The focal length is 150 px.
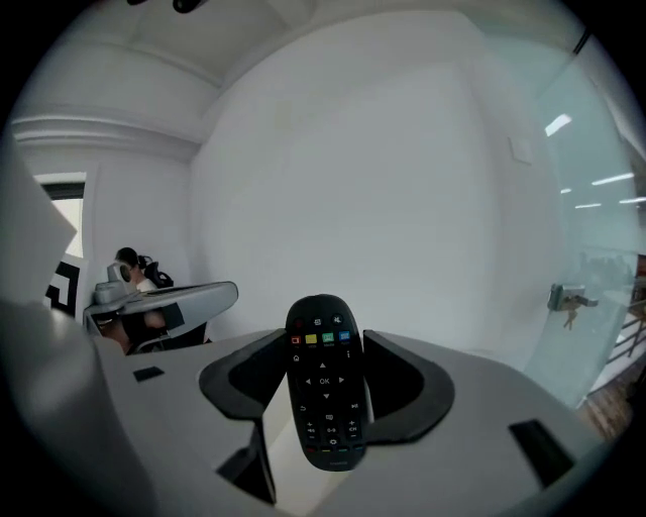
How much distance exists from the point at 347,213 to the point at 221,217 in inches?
32.77

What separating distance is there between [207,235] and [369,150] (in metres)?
1.183

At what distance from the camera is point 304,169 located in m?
0.568

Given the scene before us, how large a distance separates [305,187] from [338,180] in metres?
0.142

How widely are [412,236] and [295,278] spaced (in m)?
0.481

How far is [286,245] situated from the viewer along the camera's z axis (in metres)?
0.652

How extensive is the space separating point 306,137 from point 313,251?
0.486 metres

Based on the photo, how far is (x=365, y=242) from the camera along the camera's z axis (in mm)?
503

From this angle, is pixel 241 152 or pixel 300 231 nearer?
pixel 300 231

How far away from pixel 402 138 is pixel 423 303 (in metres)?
0.550

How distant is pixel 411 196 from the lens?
0.420 meters

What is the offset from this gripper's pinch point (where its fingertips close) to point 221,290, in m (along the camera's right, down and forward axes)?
(-0.092, -0.021, 0.023)

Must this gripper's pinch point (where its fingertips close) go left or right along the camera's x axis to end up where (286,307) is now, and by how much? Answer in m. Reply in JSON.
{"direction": "left", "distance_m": 0.176}

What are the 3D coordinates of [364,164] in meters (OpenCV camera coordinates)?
(0.138, -0.318, 0.466)

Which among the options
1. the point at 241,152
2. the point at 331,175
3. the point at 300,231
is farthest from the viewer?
the point at 241,152

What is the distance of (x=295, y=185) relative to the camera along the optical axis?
59.5 cm

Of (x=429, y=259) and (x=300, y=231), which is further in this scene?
(x=300, y=231)

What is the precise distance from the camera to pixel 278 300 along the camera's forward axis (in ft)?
2.341

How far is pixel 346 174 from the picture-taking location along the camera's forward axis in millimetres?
499

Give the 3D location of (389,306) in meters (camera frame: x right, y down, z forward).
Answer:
(0.223, 0.171, 0.492)

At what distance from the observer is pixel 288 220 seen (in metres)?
0.631

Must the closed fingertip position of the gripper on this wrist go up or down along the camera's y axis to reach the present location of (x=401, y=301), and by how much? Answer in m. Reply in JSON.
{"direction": "down", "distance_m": 0.097}

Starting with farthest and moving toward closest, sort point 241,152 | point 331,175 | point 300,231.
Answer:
point 241,152
point 300,231
point 331,175

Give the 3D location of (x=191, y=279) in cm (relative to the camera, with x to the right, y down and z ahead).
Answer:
(-136.2, 22.7, 126.1)

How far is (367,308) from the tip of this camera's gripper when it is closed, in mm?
469

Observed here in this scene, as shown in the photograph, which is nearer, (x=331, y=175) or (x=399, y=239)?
(x=399, y=239)

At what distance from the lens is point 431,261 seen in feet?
1.372
